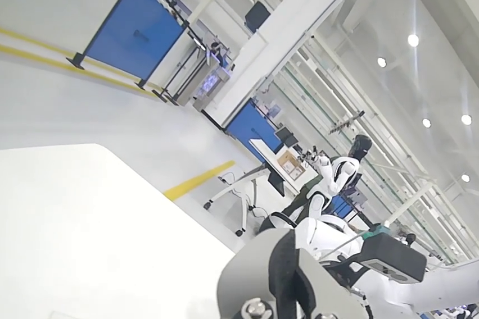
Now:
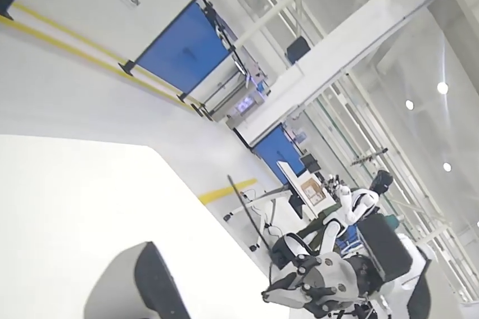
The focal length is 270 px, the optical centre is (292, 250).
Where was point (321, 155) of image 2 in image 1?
[297, 127]
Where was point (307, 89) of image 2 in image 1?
[272, 58]
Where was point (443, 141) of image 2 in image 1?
[420, 96]
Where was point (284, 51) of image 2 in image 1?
[243, 20]
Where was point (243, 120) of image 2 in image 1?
[210, 100]
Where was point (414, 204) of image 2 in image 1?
[397, 165]
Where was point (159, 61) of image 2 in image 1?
[110, 49]
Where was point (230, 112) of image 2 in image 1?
[195, 93]
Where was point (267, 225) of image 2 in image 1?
[250, 207]
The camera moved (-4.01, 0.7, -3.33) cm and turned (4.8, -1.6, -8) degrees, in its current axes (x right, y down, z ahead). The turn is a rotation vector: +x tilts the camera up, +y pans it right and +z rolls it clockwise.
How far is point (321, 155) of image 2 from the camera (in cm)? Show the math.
Match in image 1: (297, 127)
Lens distortion: small
With the camera's turn undone = (297, 127) rotated by (-4.8, 1.6, 8) degrees = (319, 155)
Parallax in x = 319 − 321 = -2 px, too small to triangulate
Depth ≈ 575.2 cm
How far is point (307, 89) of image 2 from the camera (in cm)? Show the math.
Match in image 1: (272, 58)
Lens distortion: too large to triangulate
Depth ≈ 455.6 cm
